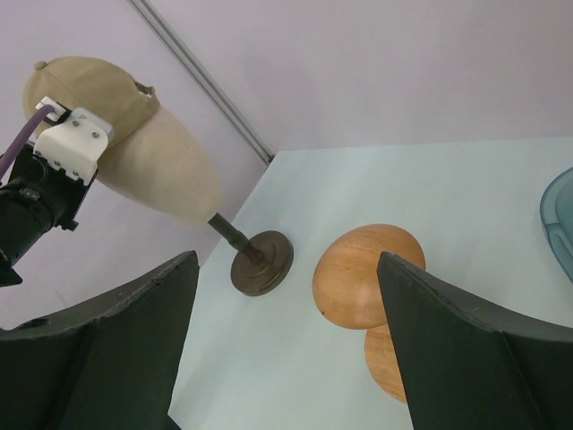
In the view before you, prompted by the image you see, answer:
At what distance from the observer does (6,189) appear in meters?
0.33

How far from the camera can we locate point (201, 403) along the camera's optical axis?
643 mm

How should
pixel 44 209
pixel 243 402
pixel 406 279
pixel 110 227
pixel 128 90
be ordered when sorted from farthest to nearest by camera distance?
pixel 110 227, pixel 243 402, pixel 128 90, pixel 44 209, pixel 406 279

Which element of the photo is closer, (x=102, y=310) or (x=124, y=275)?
(x=102, y=310)

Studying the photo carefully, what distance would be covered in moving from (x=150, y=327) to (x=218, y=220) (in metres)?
0.58

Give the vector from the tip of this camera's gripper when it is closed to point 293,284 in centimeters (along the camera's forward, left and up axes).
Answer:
(54.7, -0.6, -11.6)

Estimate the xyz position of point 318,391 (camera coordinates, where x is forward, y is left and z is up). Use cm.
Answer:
(53.3, -4.2, -26.6)

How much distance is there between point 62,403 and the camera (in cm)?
6.6

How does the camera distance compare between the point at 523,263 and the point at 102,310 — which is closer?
the point at 102,310

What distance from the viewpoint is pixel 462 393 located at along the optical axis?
0.08m

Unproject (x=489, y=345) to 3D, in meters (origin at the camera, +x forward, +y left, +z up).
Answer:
(0.068, -0.039, -0.025)

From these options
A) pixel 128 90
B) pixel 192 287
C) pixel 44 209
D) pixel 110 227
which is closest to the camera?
pixel 192 287

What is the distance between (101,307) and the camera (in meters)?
0.09

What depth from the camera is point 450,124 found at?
0.66 m

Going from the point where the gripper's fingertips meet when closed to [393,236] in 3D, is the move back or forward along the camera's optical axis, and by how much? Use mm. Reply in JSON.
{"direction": "forward", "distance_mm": 210}

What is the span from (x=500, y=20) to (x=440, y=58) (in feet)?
0.33

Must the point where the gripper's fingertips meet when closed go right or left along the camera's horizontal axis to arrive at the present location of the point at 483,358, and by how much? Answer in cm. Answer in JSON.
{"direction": "right", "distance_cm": 4.0}

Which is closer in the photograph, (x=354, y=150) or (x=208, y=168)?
(x=208, y=168)

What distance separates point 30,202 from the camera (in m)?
0.34

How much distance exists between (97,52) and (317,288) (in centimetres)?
73.0

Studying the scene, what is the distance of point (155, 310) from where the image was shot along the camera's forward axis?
4.09 inches

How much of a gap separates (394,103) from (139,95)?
46.1 centimetres

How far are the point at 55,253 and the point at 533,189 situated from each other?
0.91 m

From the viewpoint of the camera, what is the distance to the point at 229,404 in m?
0.61

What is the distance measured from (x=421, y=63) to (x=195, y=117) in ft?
1.91

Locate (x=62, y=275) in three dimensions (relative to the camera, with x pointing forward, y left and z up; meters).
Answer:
(0.746, 0.492, -0.125)

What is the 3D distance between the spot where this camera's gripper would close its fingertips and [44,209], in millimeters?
322
